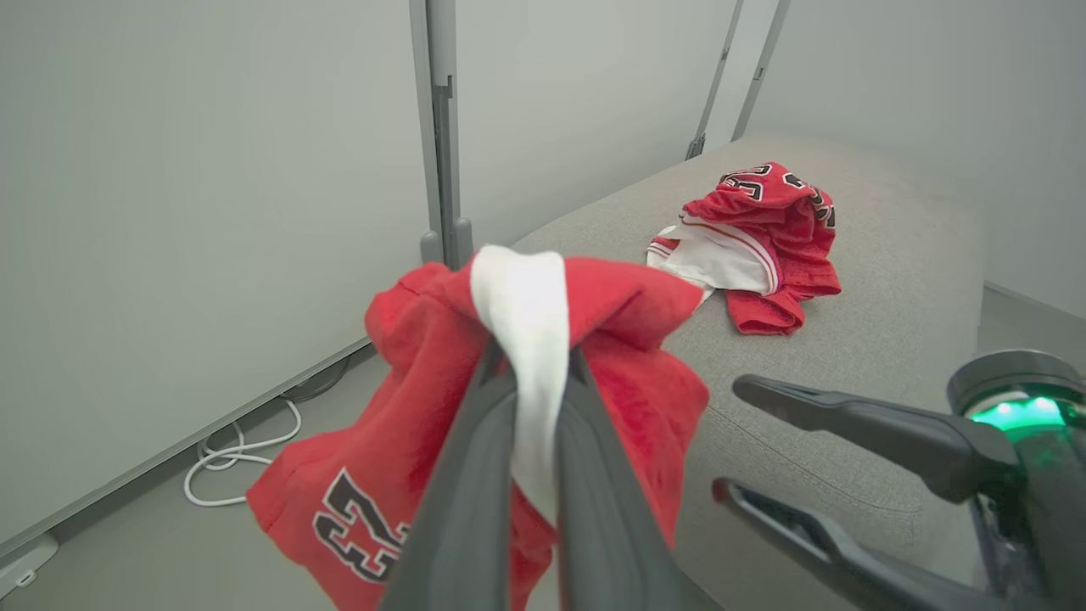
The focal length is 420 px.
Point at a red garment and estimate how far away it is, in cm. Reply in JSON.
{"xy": [764, 202], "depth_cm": 40.8}
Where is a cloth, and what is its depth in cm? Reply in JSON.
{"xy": [748, 243], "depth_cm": 44.6}
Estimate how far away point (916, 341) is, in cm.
44.2
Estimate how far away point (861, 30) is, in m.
1.035
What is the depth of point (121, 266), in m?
0.447
